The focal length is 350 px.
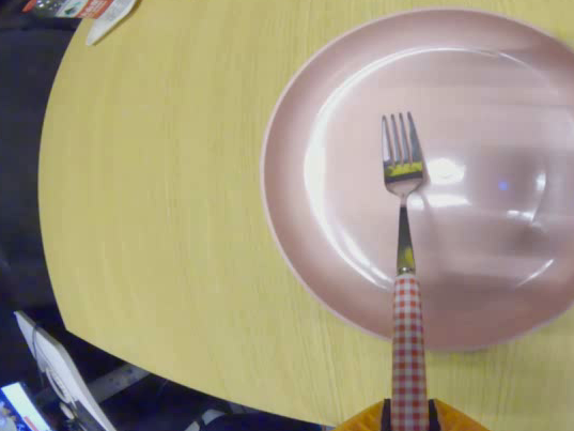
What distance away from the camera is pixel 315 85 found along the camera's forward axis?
0.615 ft

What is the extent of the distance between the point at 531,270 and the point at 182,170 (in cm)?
25.7

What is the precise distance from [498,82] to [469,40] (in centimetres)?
3.4

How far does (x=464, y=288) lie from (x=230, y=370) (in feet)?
0.683

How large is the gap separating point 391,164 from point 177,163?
6.93 inches

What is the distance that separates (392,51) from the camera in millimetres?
172

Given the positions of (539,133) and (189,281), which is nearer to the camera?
(539,133)

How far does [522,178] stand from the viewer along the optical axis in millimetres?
144

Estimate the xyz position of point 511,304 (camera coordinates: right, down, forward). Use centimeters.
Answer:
(11.2, 5.2, 14.2)

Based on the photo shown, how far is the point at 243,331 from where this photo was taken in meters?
0.249

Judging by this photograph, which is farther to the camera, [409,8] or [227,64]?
[227,64]

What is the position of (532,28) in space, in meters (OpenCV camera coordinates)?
(0.108, -0.119, 0.119)

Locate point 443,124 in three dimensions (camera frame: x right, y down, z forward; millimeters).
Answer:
(78, -58, 165)

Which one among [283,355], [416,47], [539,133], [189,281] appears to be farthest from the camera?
[189,281]

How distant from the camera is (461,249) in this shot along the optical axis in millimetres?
161

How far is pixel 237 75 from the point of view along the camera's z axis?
0.240 m

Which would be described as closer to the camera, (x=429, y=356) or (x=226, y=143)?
(x=429, y=356)

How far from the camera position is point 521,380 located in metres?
0.146

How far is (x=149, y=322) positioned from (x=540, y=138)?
1.205 feet

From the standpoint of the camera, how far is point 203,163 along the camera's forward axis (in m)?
0.257

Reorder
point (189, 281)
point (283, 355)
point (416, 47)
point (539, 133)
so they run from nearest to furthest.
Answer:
point (539, 133), point (416, 47), point (283, 355), point (189, 281)

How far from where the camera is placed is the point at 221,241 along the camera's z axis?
251 millimetres

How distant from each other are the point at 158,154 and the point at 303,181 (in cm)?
15.7
